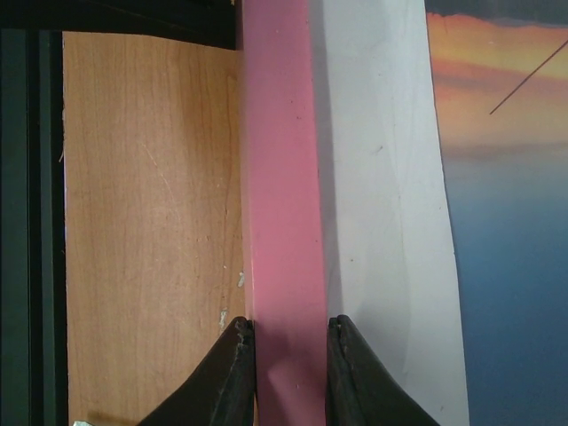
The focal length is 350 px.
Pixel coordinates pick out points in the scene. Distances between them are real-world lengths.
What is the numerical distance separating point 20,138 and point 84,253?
9.9 cm

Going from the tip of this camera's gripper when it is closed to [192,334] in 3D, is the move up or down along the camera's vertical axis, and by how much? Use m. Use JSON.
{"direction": "down", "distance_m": 0.049}

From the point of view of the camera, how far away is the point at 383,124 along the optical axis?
206 mm

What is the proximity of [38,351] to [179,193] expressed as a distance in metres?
0.146

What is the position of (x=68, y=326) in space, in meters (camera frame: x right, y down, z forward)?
(-0.148, 0.079, 0.236)

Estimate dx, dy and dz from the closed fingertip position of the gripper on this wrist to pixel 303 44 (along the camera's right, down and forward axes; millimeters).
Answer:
(4, -79, 0)

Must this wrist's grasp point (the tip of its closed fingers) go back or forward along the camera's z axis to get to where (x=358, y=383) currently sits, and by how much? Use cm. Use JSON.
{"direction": "back", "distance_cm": 3.3}

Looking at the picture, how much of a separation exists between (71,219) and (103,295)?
0.059 m

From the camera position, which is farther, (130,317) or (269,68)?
(130,317)

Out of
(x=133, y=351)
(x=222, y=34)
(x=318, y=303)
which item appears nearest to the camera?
(x=318, y=303)

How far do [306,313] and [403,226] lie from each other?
134 mm

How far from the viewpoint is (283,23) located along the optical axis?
9.5 centimetres

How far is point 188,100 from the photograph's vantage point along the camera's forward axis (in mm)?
248

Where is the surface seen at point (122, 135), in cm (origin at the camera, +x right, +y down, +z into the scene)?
(-11.6, -5.5, 24.8)

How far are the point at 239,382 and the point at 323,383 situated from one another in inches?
0.96

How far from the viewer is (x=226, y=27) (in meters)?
0.127

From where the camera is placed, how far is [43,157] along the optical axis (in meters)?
0.250

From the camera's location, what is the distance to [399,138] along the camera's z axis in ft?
0.679

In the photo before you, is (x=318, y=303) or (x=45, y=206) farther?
(x=45, y=206)

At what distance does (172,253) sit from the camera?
23.7 cm

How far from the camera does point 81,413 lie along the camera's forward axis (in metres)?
0.230

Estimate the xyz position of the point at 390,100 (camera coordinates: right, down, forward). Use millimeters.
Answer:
(64, -66, 207)

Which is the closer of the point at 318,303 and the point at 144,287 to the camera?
the point at 318,303

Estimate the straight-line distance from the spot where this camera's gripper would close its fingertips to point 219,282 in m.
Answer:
0.145

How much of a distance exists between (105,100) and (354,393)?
10.37 inches

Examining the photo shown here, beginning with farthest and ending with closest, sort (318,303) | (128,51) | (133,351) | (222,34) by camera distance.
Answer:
(128,51)
(133,351)
(222,34)
(318,303)

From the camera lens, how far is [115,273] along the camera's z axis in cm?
23.8
